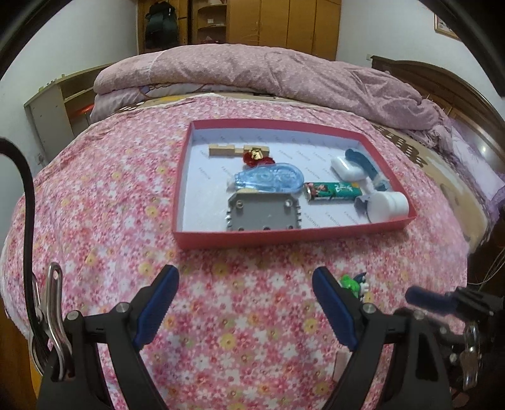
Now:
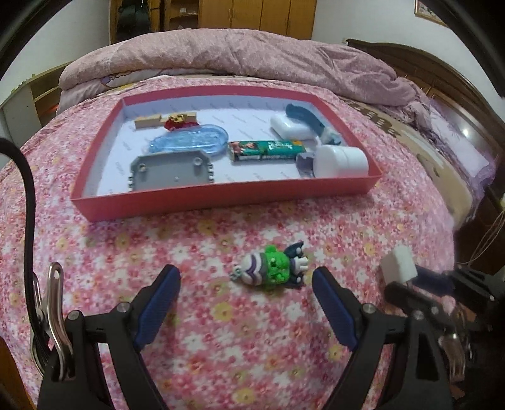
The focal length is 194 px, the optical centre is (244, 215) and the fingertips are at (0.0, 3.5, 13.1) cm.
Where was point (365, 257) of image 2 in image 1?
[401, 281]
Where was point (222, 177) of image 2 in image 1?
[303, 216]
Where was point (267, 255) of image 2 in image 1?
[345, 282]
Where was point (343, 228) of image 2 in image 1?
[387, 259]
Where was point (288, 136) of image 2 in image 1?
[348, 178]
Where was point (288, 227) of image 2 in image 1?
[353, 259]
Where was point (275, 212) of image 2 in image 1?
[343, 246]
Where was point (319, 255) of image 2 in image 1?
[372, 280]
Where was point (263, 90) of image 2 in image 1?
[320, 128]
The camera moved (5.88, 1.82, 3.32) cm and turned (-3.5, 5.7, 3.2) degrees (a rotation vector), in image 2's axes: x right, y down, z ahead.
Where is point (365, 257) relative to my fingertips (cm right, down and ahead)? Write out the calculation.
In image 1: (401, 281)
Lens distortion: too large to triangulate
Depth ≈ 14.3 cm
Right of the camera ≈ 10.6 cm
Down from the camera ≈ 3.7 cm
Offset = (right, down, depth) - fingertips = (10.6, 3.7, 14.3) - (0.0, 3.5, 13.1) = (10.6, 0.2, 1.2) cm
Between the fingers? no
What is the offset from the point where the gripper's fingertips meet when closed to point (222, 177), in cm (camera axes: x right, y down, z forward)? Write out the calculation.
In image 1: (303, 216)
Lens distortion: small
With the camera's turn undone = (303, 216) rotated by (3.5, -5.7, -3.2) degrees = (282, 202)
Disparity in x = 282 - 222 = 60 px
Pixels from centre = 282 - 244 = 38 px
Depth = (focal length · move right - pixels from centre · move ahead) / disparity = (194 · 5.88 - 38 · 3.32) / 60 = (1140.72 - 126.16) / 60 = 1014.56 / 60 = 16.9 cm
Right of the camera = (x - centre x) · depth / focal length = (222 - 244) · 16.9 / 194 = -1.9 cm
Down from the camera = (y - centre y) · depth / focal length = (177 - 215) · 16.9 / 194 = -3.3 cm
Offset = (right, down, depth) - fingertips = (-1.9, -3.3, 16.9) - (0.0, 3.5, 13.1) = (-1.9, -6.8, 3.8) cm
Between the fingers? no
